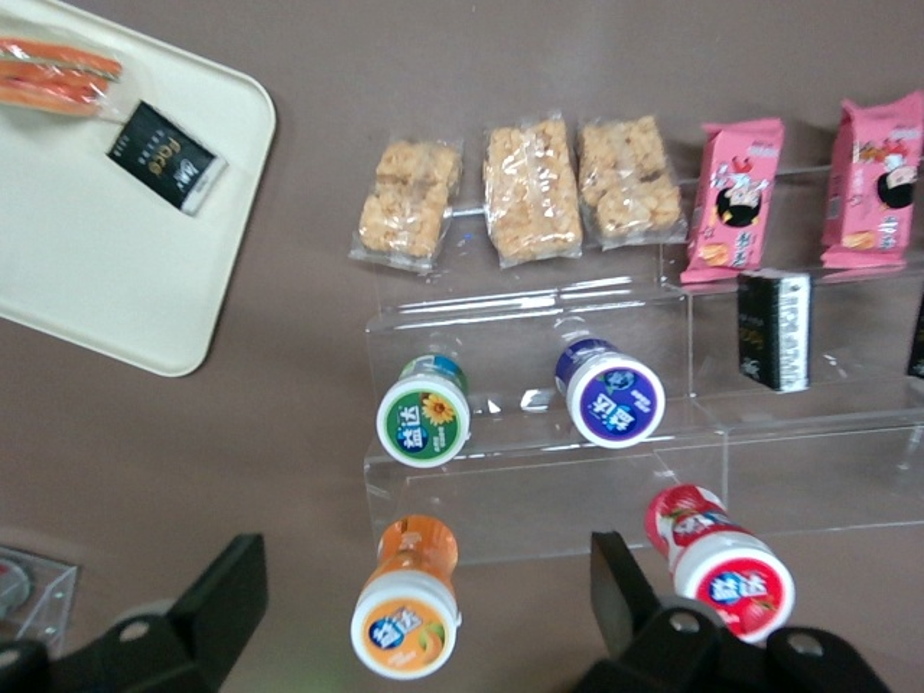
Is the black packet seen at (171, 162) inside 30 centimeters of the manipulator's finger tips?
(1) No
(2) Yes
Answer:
1
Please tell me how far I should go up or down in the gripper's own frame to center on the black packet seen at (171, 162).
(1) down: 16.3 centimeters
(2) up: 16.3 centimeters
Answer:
2
